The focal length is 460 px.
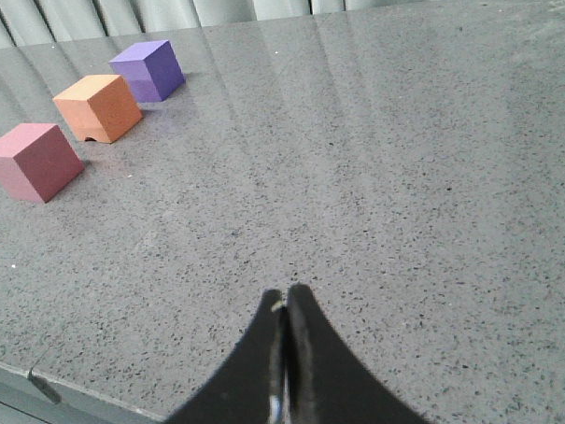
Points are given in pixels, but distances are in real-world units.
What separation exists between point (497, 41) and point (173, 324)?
44.8cm

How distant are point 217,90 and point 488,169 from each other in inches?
14.03

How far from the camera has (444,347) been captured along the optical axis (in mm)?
254

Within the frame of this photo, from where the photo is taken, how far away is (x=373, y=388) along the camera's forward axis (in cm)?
7.2

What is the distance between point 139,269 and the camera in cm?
36.1

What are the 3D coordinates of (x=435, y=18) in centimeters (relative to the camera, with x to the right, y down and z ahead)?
(19.8, -25.1, 59.0)

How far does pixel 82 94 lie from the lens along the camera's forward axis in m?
0.51

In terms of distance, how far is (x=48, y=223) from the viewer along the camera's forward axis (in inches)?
17.38

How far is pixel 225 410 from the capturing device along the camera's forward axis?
6.6cm

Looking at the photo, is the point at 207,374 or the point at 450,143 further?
the point at 450,143

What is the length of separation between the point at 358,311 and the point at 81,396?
0.586 ft

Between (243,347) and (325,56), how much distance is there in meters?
0.55

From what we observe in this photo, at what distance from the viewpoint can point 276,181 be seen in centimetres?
40.5

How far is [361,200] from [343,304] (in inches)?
3.93

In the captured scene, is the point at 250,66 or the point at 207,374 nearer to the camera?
the point at 207,374

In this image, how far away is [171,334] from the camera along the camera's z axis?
30.5 cm

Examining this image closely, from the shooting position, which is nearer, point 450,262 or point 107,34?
point 450,262

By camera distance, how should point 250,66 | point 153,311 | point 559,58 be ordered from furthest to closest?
point 250,66 > point 559,58 > point 153,311

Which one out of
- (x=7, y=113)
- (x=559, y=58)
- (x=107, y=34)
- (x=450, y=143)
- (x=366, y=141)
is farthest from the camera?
(x=107, y=34)

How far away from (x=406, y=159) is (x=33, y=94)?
2.054 feet

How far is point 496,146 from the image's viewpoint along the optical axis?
36.9 cm

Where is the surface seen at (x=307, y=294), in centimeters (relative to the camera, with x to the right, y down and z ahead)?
(0.6, 2.0, 11.0)

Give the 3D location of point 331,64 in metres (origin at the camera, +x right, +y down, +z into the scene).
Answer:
(0.061, -0.181, 0.561)
